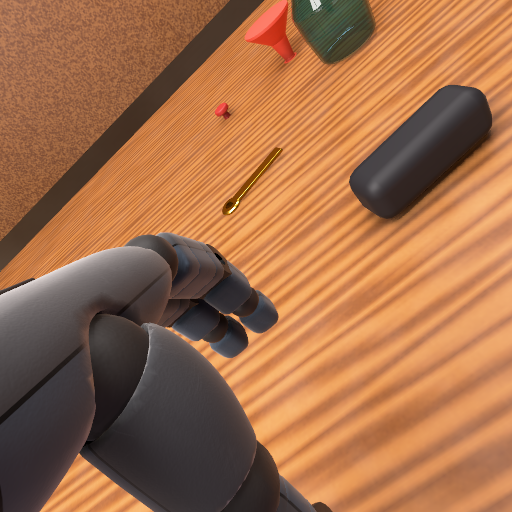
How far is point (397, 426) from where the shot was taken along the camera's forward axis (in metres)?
0.25

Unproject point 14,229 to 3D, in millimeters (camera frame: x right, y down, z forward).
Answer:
(-1528, -168, 2416)

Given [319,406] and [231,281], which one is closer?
[231,281]

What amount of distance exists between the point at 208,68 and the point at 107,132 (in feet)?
4.37

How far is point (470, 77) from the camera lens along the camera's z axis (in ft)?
1.30

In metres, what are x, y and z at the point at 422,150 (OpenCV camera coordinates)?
(0.139, -0.088, 0.318)

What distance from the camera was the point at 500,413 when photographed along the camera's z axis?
0.720 feet

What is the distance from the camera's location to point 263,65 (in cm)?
85.1

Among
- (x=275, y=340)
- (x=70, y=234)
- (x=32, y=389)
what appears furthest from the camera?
(x=70, y=234)

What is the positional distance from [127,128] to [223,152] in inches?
71.85

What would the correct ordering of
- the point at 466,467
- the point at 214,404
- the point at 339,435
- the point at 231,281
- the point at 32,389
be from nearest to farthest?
the point at 32,389 < the point at 214,404 < the point at 231,281 < the point at 466,467 < the point at 339,435

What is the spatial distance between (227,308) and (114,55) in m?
1.59

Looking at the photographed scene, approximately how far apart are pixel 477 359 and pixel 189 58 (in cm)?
234.2

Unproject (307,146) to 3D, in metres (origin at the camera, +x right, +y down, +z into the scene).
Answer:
(0.071, -0.151, 0.528)

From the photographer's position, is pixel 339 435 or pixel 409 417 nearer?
pixel 409 417

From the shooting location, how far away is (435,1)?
20.92 inches

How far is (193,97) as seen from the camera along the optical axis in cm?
108.7

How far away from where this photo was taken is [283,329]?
0.36 metres

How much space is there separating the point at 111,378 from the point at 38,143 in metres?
1.75

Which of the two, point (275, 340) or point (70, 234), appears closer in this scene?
point (275, 340)

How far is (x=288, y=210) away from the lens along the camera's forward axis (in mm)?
469

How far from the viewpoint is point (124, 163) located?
116.3cm

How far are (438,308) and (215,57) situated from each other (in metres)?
1.16
